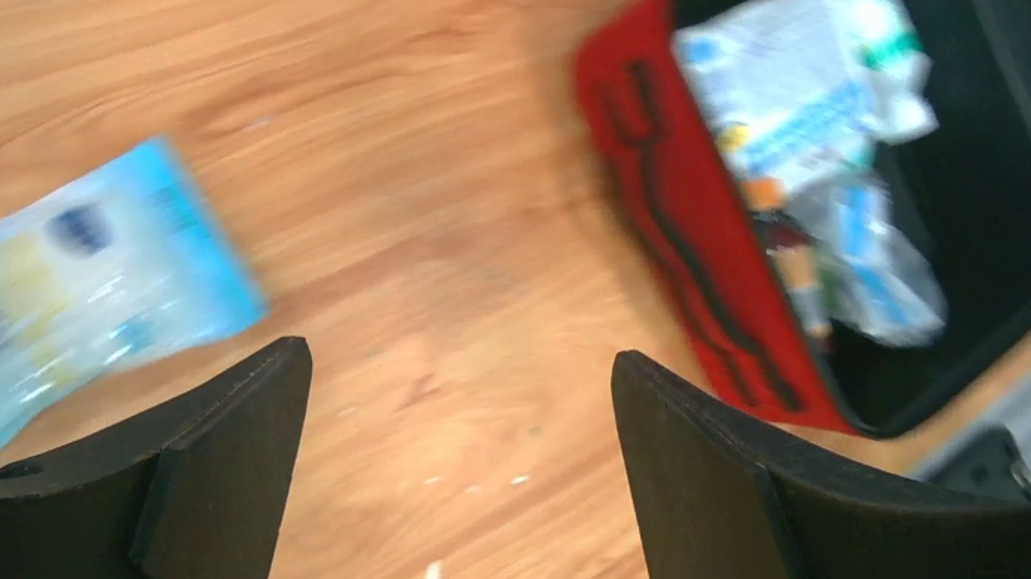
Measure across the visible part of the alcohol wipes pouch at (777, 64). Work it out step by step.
Physical size ≈ 10.7 cm
Endpoints: (750, 2), (828, 177)
Size in the image = √((828 − 750)² + (177 − 2)²) = 192 px
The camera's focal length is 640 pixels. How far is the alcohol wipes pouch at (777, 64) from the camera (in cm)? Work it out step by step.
Distance from the camera = focal length × physical size ÷ size in the image = 640 × 10.7 ÷ 192 = 35.7 cm
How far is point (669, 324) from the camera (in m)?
0.367
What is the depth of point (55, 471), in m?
0.074
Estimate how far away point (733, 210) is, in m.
0.285
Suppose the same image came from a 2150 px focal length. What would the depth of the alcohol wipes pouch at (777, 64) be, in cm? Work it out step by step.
Distance from the camera = focal length × physical size ÷ size in the image = 2150 × 10.7 ÷ 192 = 119.8 cm
